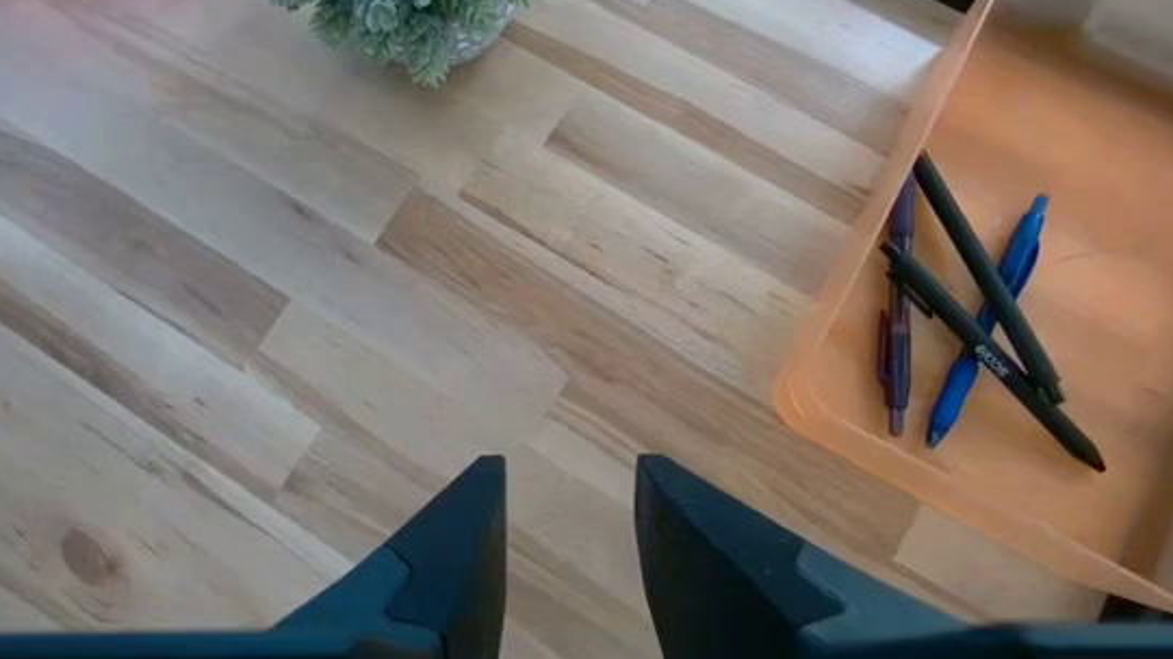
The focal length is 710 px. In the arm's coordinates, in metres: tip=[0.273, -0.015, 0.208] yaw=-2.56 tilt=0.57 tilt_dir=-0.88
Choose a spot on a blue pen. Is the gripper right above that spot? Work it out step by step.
Blue pen: pixel (1022, 252)
Spot straight below the gripper: (570, 503)
Gap right in the image ~ 0.219 m
Gap up in the image ~ 0.119 m
Image right, in the arm's axes = (cos(yaw), sin(yaw)) = (cos(-2.56), sin(-2.56)) = (-0.836, -0.549)
Image up, in the arm's axes = (-sin(yaw), cos(yaw)) = (0.549, -0.836)
Move = gap right * image right + gap up * image up = 0.219 * (-0.836, -0.549) + 0.119 * (0.549, -0.836) = (-0.118, -0.220) m
New position = tip + move = (0.273, -0.015) + (-0.118, -0.220) = (0.155, -0.235) m
Length of the move = sqrt((-0.118)**2 + (-0.220)**2) = 0.250 m
Lined up (within 0.02 m)? 0.250 >= 0.02, so no
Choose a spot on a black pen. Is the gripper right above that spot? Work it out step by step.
Black pen: pixel (920, 285)
Spot straight below the gripper: (570, 503)
Gap right in the image ~ 0.159 m
Gap up in the image ~ 0.096 m
Image right, in the arm's axes = (cos(yaw), sin(yaw)) = (cos(-2.56), sin(-2.56)) = (-0.836, -0.549)
Image up, in the arm's axes = (-sin(yaw), cos(yaw)) = (0.549, -0.836)
Move = gap right * image right + gap up * image up = 0.159 * (-0.836, -0.549) + 0.096 * (0.549, -0.836) = (-0.080, -0.168) m
New position = tip + move = (0.273, -0.015) + (-0.080, -0.168) = (0.193, -0.183) m
Length of the move = sqrt((-0.080)**2 + (-0.168)**2) = 0.186 m
Lined up (within 0.02 m)? 0.186 >= 0.02, so no
